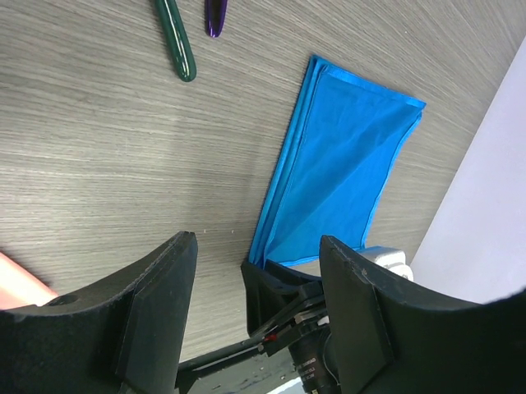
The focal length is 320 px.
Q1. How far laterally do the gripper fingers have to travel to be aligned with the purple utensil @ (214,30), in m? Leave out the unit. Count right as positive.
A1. -0.031

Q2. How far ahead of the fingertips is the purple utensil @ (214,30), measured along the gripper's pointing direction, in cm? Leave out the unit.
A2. 16.1

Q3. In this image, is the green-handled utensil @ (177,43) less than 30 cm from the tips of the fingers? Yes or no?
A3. Yes

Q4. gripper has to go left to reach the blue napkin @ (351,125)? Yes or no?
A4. No

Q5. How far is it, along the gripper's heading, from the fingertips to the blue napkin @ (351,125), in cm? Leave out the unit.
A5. 22.9

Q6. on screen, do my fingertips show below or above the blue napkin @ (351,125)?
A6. Below

